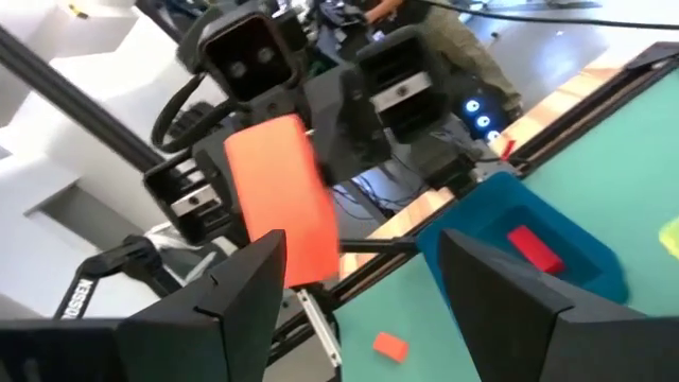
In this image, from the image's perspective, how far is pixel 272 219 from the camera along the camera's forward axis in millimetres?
130

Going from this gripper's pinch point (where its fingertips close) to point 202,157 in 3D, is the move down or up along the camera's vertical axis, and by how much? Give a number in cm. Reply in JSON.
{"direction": "up", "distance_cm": 3.6}

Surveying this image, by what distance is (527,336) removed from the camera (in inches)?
2.58

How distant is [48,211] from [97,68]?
1.58 m

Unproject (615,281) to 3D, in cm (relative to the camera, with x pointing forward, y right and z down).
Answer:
(34.9, 28.5, 9.3)

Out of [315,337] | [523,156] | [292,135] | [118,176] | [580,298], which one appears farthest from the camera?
[118,176]

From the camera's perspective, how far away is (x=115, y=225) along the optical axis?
12.294 feet

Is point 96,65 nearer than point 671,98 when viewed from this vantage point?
No

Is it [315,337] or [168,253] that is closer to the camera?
[315,337]

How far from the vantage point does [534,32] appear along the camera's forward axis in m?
3.06

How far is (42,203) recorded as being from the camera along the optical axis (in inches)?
132.50

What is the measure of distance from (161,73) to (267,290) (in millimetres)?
4382

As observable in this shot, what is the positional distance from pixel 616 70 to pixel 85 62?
453.8 centimetres

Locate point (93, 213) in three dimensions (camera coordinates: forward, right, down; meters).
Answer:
(3.676, -2.608, 0.254)

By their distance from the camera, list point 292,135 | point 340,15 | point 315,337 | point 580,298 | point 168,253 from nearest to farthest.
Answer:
point 580,298 → point 292,135 → point 340,15 → point 315,337 → point 168,253

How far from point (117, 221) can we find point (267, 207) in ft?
14.33

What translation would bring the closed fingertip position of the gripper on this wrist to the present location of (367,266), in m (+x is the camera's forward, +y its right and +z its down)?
(0.643, 0.055, 0.148)

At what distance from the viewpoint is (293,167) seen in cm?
13.1

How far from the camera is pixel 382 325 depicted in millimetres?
615

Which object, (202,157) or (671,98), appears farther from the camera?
(671,98)

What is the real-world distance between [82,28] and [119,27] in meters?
0.33

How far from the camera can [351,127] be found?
18.1 centimetres

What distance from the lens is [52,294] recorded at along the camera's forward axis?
294.0cm

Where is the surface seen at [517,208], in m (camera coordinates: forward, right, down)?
(0.567, 0.297, 0.030)

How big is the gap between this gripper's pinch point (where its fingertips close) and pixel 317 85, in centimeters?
10.4

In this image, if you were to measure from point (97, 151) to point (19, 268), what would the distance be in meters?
1.28

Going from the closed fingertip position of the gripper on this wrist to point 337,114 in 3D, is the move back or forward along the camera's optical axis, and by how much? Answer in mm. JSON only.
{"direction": "forward", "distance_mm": 54}
